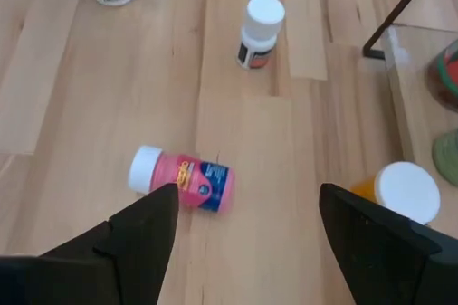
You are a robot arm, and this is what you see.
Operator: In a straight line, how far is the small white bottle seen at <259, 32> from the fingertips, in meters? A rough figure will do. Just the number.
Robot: 0.19
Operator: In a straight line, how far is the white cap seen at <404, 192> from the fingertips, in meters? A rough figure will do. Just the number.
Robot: 0.15
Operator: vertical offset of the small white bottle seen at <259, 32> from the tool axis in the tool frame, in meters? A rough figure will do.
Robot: up by 0.06
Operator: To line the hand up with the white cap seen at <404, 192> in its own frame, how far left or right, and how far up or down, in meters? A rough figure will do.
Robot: right by 0.11 and down by 0.05
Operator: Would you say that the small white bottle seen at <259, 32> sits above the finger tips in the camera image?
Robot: yes
